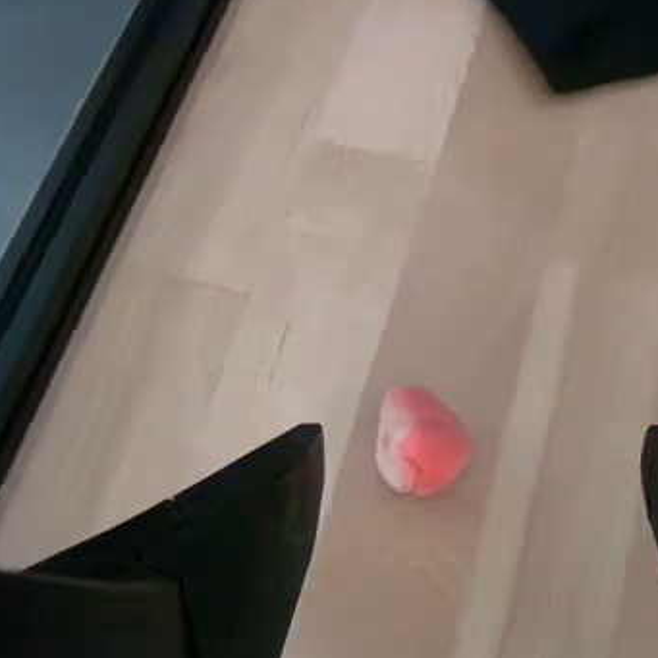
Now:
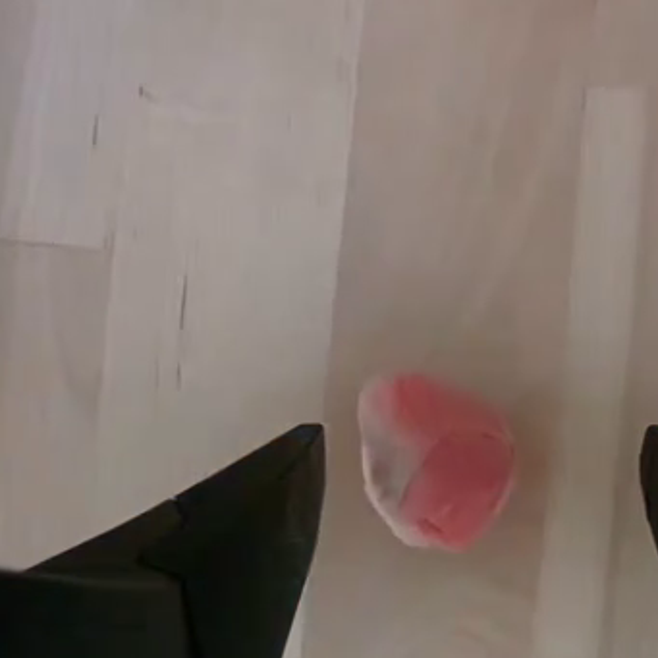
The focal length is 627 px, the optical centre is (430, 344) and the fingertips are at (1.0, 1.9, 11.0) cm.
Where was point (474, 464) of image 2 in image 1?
[448, 439]
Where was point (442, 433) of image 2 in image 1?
[433, 418]
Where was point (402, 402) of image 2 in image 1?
[409, 398]
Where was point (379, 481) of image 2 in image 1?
[386, 446]
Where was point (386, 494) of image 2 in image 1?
[389, 453]
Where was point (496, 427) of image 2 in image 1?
[465, 428]
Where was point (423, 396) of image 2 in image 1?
[423, 398]
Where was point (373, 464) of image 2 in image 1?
[384, 435]
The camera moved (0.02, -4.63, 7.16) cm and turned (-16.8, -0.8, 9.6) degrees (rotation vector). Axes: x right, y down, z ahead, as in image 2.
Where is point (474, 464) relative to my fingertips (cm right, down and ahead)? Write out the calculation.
In image 1: (448, 439)
Lens distortion: small
Corrected for the turn = (448, 439) rotated by (16.8, 0.8, -9.6) degrees = (457, 250)
Disparity in y = 250 - 464 = -214 px
Pixels from centre = 250 - 344 = -94 px
Depth = (focal length · move down - pixels from centre · move ahead) / disparity = (627 · (-4.63) - (-94) · 7.16) / (-214) = (-2903.01 - (-673.04)) / (-214) = -2229.97 / (-214) = 10.4 cm
Right of the camera = (x - centre x) · depth / focal length = (474 - 430) · 10.4 / 627 = 0.7 cm
Down from the camera = (y - centre y) · depth / focal length = (464 - 344) · 10.4 / 627 = 2.0 cm
Offset = (right, down, depth) - fingertips = (0.7, 2.0, 10.4) - (1.0, 1.9, 11.0) = (-0.3, 0.1, -0.6) cm
Between the fingers? yes
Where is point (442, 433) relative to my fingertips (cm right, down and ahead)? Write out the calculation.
In image 1: (433, 418)
Lens distortion: small
Corrected for the turn = (433, 418) rotated by (16.8, 0.8, -9.6) degrees = (439, 231)
Disparity in y = 231 - 433 = -202 px
Pixels from centre = 231 - 344 = -113 px
Depth = (focal length · move down - pixels from centre · move ahead) / disparity = (627 · (-4.63) - (-113) · 7.16) / (-202) = (-2903.01 - (-809.08)) / (-202) = -2093.93 / (-202) = 10.4 cm
Right of the camera = (x - centre x) · depth / focal length = (442 - 430) · 10.4 / 627 = 0.2 cm
Down from the camera = (y - centre y) · depth / focal length = (433 - 344) · 10.4 / 627 = 1.5 cm
Offset = (right, down, depth) - fingertips = (0.2, 1.5, 10.4) - (1.0, 1.9, 11.0) = (-0.8, -0.4, -0.6) cm
Between the fingers? yes
